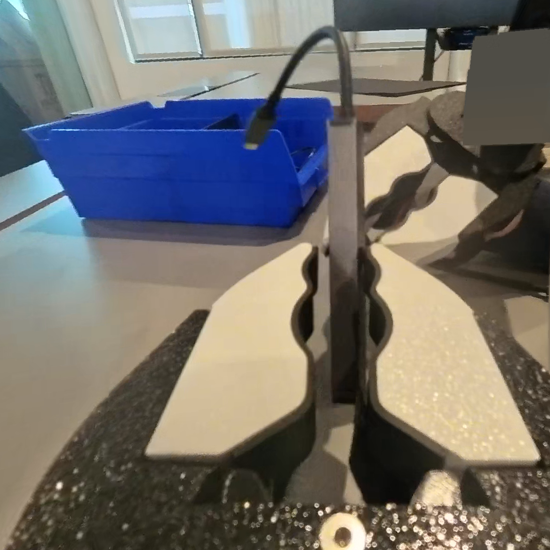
what is distance between the spot at pixel (x=299, y=496) and the spot at pixel (x=163, y=407)
Report lengths in meters. Number only.

0.121

Work out how much farther the spot at pixel (x=356, y=153) lies from the camera than the spot at pixel (x=163, y=407) does. Report lengths in meters. Number only.

0.043

The spot at pixel (x=479, y=307) to the spot at pixel (x=356, y=153), how far? Report lengths in meters. Number only.

0.194

